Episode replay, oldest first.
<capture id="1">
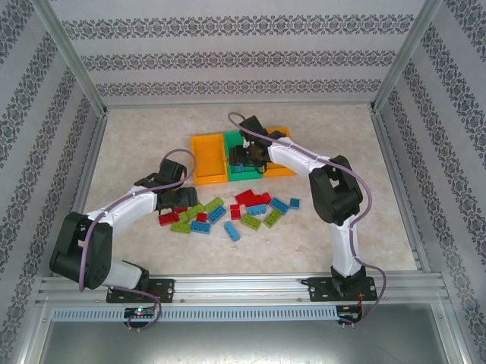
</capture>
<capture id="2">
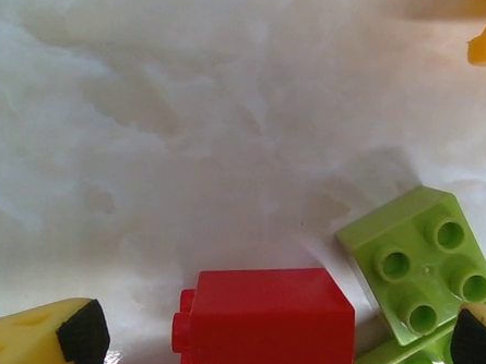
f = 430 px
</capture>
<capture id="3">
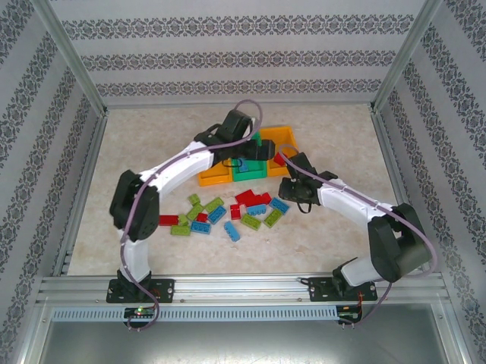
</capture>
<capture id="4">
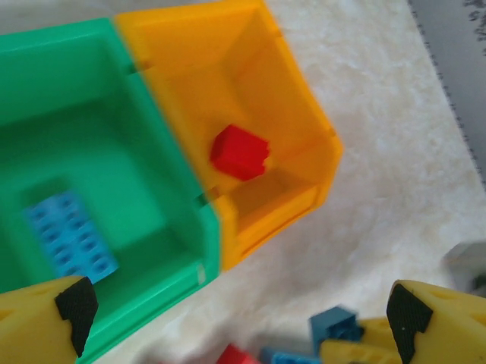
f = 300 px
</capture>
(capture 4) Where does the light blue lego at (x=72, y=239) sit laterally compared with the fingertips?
10.9 cm left
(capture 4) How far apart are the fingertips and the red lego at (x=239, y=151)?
About 16.5 cm
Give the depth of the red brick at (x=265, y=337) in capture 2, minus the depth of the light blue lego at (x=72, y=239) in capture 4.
-9.4 cm
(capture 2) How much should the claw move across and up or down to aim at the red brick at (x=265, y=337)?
0.3 cm left, then 0.6 cm down
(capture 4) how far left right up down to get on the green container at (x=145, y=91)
5.7 cm left, then 4.4 cm up
